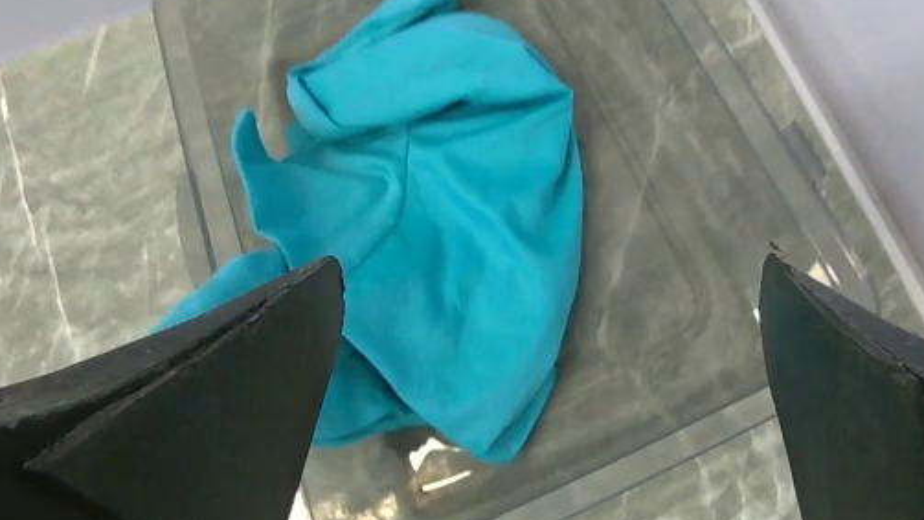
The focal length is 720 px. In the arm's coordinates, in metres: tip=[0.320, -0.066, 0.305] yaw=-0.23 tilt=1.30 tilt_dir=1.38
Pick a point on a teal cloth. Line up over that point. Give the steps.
Teal cloth: at (430, 173)
Spot straight below the gripper: (633, 429)
Error right in the picture ≈ -0.124 m
Error up in the picture ≈ 0.154 m
Picture right, in the arm's axes = (cos(yaw), sin(yaw)) = (cos(-0.23), sin(-0.23)) = (0.974, -0.228)
Picture up, in the arm's axes = (-sin(yaw), cos(yaw)) = (0.228, 0.974)
Move = error right * picture right + error up * picture up = -0.124 * (0.974, -0.228) + 0.154 * (0.228, 0.974) = (-0.086, 0.178) m
Target = tip + move = (0.320, -0.066) + (-0.086, 0.178) = (0.234, 0.112) m
Distance to move = sqrt((-0.086)^2 + 0.178^2) = 0.198 m
Already lined up (within 0.02 m)? 0.198 >= 0.02, so no
